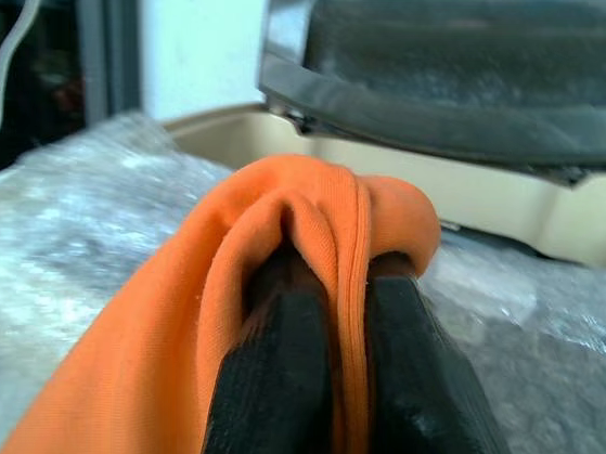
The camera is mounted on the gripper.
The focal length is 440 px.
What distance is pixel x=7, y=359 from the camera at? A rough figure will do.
20 centimetres.
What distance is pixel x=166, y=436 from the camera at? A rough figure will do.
7 centimetres.
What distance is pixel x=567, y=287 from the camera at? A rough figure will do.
16 centimetres.
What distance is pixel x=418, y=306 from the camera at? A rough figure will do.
7 centimetres.
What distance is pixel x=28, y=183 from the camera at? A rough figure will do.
24 centimetres.
